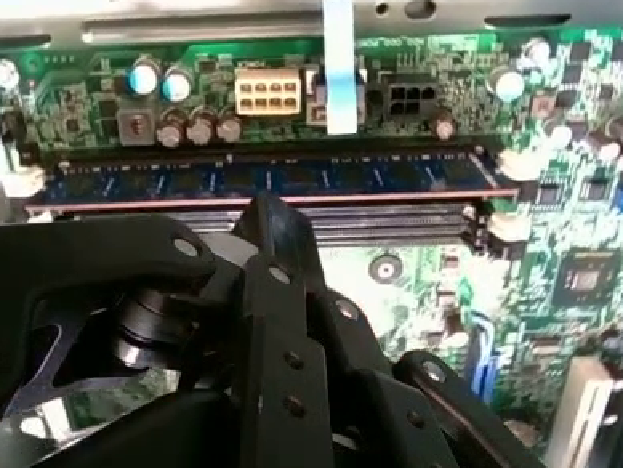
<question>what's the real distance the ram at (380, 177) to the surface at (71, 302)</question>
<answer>0.111 m</answer>
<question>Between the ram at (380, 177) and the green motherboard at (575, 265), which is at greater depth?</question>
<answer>the green motherboard</answer>
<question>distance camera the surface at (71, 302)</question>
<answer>0.091 m</answer>
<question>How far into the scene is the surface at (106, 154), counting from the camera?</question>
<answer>0.196 m</answer>
